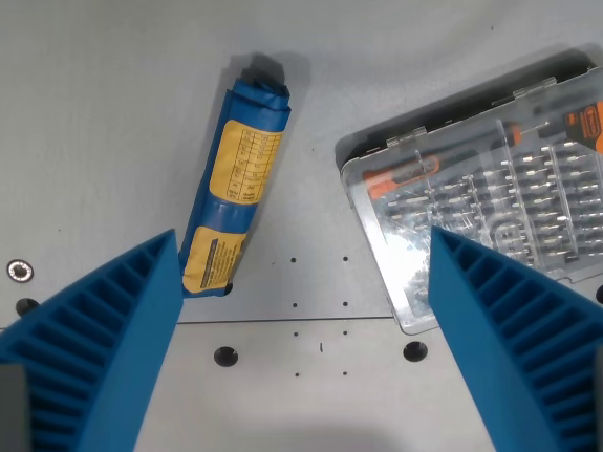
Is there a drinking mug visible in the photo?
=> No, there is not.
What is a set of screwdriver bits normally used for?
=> It is normally used for driving or removing different types of screws.
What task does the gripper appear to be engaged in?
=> Possibly approaching items to pick up.
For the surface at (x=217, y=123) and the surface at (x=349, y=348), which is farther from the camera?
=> the surface at (x=349, y=348)
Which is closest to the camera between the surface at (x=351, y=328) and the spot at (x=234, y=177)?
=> the spot at (x=234, y=177)
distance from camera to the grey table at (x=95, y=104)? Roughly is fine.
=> 15 inches
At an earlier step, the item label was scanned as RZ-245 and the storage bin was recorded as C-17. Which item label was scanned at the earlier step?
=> The item label scanned at the earlier step was RZ-245.
